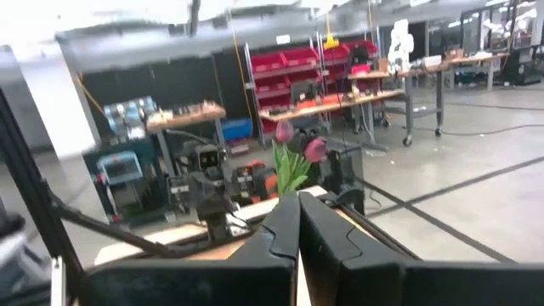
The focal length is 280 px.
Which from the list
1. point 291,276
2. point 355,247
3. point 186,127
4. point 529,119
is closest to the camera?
point 291,276

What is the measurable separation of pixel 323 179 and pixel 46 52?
4.888m

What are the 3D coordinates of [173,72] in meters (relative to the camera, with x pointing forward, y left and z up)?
(4.300, 1.564, 1.293)

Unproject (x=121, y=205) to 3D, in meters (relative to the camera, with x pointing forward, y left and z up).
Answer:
(2.733, 1.525, -0.505)

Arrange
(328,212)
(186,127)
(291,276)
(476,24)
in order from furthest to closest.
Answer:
1. (476,24)
2. (186,127)
3. (328,212)
4. (291,276)

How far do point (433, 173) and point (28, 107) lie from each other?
6042mm

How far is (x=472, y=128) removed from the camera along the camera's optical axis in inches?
154.25

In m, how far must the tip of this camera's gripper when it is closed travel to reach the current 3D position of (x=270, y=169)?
2.033

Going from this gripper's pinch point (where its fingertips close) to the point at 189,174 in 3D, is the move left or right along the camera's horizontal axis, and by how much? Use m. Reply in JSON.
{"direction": "left", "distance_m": 0.179}

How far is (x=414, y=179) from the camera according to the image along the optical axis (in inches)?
109.73

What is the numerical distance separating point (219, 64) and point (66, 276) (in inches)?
165.46

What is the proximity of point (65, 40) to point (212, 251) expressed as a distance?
5048 mm

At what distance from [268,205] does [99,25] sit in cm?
479.9

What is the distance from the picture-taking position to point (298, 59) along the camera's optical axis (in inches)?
185.16

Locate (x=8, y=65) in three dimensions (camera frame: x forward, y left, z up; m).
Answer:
(4.320, 4.205, 1.425)

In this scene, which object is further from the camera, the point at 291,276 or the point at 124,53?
the point at 124,53

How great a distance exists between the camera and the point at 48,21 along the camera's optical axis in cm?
410.1

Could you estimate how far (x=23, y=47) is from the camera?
14.012 feet

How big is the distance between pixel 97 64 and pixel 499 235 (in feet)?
17.674

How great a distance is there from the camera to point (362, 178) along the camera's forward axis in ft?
8.877

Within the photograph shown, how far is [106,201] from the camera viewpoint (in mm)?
2647

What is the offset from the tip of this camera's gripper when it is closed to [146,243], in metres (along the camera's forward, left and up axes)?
(0.590, 0.335, -0.209)

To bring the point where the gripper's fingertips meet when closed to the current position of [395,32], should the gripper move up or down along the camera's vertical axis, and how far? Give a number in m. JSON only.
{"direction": "up", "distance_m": 1.552}

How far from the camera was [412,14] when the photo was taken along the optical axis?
16.133 feet

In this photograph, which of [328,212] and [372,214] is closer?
[328,212]

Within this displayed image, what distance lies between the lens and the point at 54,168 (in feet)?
17.263

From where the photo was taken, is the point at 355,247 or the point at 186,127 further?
the point at 186,127
